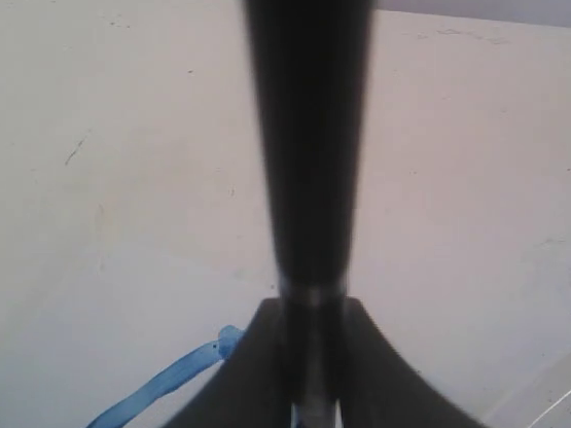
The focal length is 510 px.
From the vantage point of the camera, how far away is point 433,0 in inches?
23.04

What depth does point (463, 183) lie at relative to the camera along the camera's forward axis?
0.386 metres

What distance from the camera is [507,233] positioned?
356 millimetres

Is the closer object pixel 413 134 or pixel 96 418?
pixel 96 418

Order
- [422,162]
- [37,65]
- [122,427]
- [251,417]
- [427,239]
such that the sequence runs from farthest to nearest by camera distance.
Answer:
1. [37,65]
2. [422,162]
3. [427,239]
4. [122,427]
5. [251,417]

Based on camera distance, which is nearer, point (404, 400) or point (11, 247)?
point (404, 400)

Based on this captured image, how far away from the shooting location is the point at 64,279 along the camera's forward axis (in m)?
0.362

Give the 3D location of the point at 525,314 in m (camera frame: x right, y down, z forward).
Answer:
(0.151, 0.063, 0.318)

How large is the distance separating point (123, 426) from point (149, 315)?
0.226 feet

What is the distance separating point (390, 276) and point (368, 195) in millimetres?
72

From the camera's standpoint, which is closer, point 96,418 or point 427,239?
point 96,418

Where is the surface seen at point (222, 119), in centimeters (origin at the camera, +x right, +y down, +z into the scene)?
(-5.6, -8.4, 45.2)

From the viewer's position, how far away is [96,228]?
0.388 meters

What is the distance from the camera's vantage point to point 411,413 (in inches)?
2.82

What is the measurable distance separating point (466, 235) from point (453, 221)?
0.046ft

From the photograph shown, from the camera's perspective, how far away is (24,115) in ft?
1.560

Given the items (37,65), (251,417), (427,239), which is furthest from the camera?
(37,65)

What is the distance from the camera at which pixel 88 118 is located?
46.6 centimetres

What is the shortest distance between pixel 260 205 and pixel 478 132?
192 mm

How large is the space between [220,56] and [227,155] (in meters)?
0.142

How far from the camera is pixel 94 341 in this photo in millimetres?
331

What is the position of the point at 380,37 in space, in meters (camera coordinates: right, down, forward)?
(0.096, -0.180, 0.511)

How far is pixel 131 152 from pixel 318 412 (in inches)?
14.37
